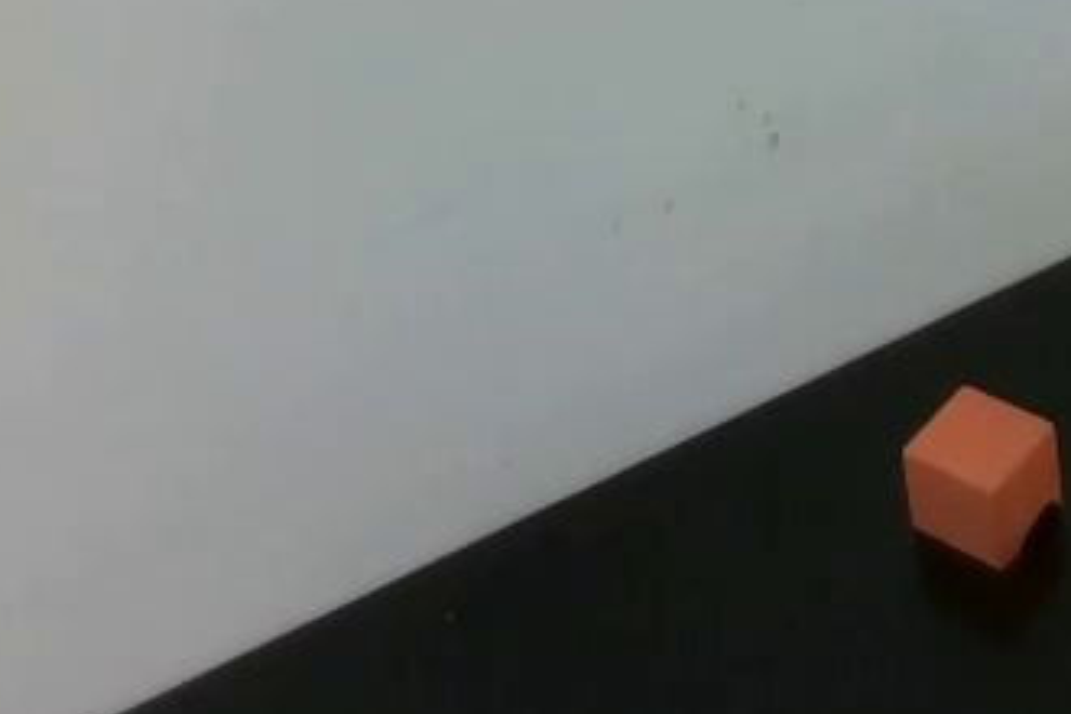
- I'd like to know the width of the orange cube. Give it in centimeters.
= 5.0
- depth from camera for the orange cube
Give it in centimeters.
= 65.1
